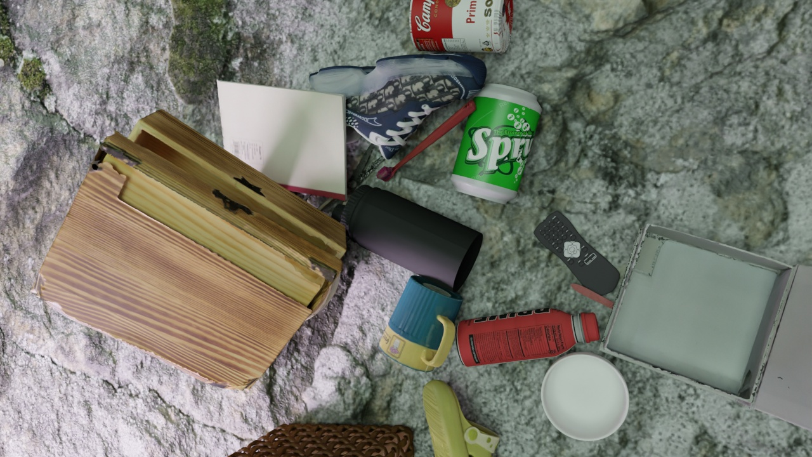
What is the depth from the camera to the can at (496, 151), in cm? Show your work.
Opposite edges: (512, 86), (480, 198)
Real span across the view: about 14.9 cm
Span in the image = sqrt((512 - 480)^2 + (198 - 86)^2) = 116 px
Focal length: about 580 px
Depth = focal length * real span / span in the image = 580 * 14.9 / 116 = 74.5 cm
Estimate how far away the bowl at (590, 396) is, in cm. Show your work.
Opposite edges: (540, 396), (629, 396)
Real span across the view: about 11.1 cm
Span in the image = 629 - 540 = 89 px
Depth = focal length * real span / span in the image = 580 * 11.1 / 89 = 72.3 cm
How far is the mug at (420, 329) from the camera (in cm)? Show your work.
Opposite edges: (443, 283), (405, 366)
Real span across the view: about 12.2 cm
Span in the image = sqrt((443 - 405)^2 + (366 - 283)^2) = 91 px
Depth = focal length * real span / span in the image = 580 * 12.2 / 91 = 77.8 cm
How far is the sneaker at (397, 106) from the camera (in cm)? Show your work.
Opposite edges: (309, 82), (485, 82)
Real span across the view: about 23.6 cm
Span in the image = 485 - 309 = 176 px
Depth = focal length * real span / span in the image = 580 * 23.6 / 176 = 77.8 cm
